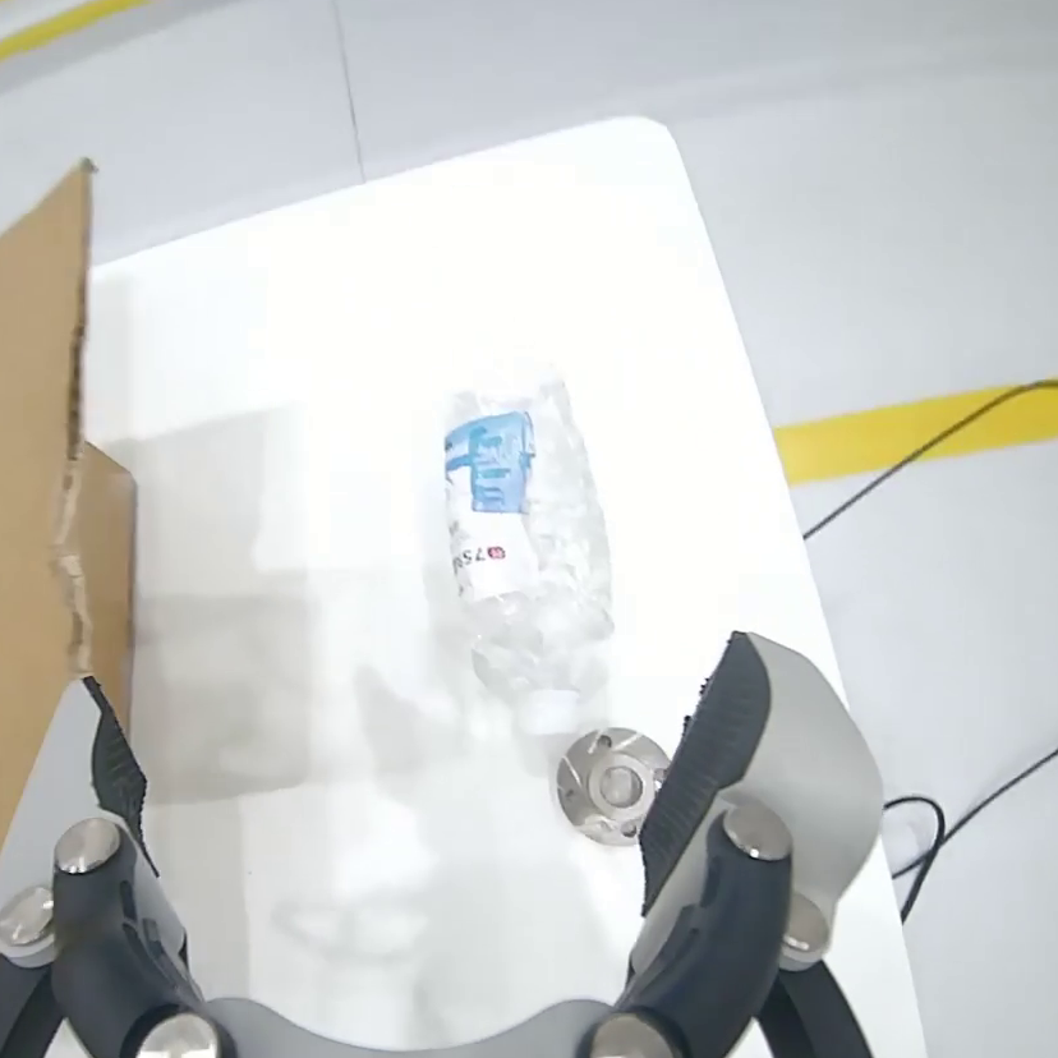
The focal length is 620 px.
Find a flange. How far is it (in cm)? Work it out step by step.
Position in the image: (612, 790)
Edge pixels: (582, 833), (630, 729)
Span in pixels = √((630 − 582)² + (833 − 729)²) = 115 px
Actual span ≈ 5.6 cm
Depth = focal length × actual span / span in pixels = 620 × 5.6 / 115 = 30.2 cm
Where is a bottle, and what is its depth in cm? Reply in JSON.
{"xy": [521, 539], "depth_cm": 29.1}
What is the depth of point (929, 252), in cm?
97.1
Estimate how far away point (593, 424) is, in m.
0.344
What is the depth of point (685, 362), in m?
0.344
